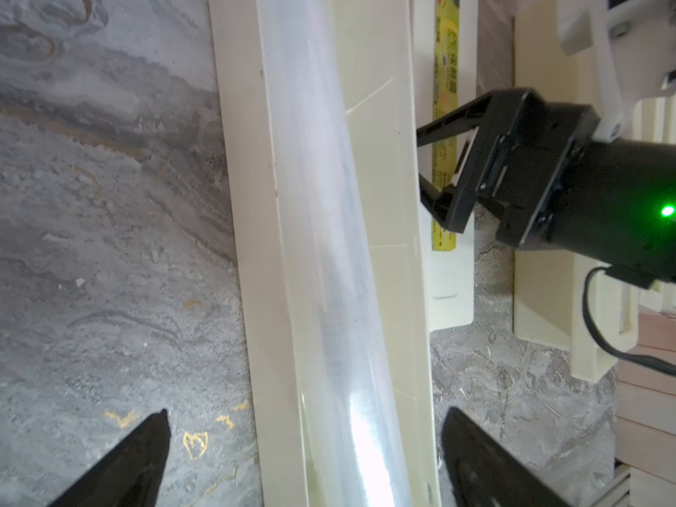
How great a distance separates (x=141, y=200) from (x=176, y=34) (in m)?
0.086

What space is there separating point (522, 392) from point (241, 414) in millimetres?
337

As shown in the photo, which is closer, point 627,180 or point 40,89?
point 40,89

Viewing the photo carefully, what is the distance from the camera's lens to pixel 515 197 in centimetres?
15.8

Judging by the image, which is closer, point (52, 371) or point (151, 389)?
point (52, 371)

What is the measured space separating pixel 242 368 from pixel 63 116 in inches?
5.88

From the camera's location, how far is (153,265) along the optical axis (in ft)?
0.457

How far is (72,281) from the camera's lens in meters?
0.120

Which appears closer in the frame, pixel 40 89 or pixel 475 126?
pixel 40 89

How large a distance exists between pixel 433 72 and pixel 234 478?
31.9 centimetres

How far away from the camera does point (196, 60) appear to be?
15.2 cm

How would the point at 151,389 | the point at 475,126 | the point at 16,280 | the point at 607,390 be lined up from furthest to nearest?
the point at 607,390, the point at 475,126, the point at 151,389, the point at 16,280

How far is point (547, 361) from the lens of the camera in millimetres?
394

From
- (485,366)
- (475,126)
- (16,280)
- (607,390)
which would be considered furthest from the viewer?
(607,390)

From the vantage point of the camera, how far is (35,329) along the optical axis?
112 millimetres

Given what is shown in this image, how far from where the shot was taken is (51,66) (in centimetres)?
11.6

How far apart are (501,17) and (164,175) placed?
0.372m

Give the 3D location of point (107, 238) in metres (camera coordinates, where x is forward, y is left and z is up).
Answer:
(0.128, 0.112, 0.007)

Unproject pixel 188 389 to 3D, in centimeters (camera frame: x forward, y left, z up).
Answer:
(14.9, 8.3, -7.0)

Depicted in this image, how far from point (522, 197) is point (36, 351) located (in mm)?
239

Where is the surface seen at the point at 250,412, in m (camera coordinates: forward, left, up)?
(0.169, 0.054, -0.091)

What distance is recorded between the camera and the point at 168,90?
0.144 meters

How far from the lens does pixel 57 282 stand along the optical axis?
0.116m
